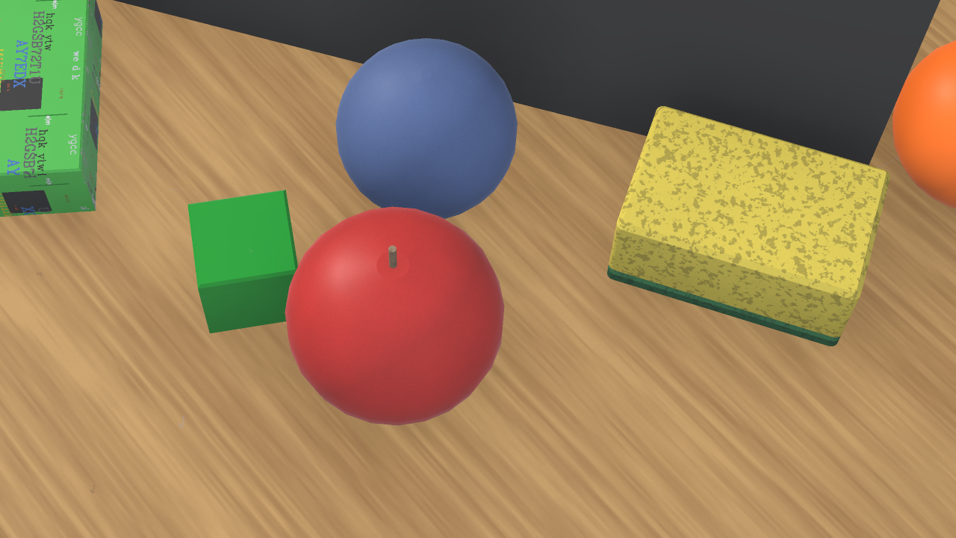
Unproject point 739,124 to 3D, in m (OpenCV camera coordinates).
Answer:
(0.099, -0.055, 0.591)

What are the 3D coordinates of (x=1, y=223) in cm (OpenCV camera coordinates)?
(-18.0, -1.7, 58.6)

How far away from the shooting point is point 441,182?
0.547 m

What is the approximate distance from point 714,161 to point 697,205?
2.1cm

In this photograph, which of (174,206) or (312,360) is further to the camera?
(174,206)

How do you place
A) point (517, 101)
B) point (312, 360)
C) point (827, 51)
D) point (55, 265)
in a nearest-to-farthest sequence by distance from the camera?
point (312, 360) → point (827, 51) → point (55, 265) → point (517, 101)

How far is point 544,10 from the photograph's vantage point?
0.568 meters

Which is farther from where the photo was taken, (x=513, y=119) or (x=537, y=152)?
(x=537, y=152)

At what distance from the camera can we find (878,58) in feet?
1.765

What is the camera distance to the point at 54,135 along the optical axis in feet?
1.878

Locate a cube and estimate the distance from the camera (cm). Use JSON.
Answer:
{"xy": [243, 259], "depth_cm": 54.1}

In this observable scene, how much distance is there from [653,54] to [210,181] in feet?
0.577

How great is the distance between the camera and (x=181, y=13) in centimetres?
63.5

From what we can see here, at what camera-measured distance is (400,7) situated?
591 mm

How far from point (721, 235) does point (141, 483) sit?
0.220m

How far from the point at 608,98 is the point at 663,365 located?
109 millimetres

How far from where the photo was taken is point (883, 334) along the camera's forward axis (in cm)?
57.2

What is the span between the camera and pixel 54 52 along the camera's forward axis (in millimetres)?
591

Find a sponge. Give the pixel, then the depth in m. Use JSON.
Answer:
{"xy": [748, 226], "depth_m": 0.549}
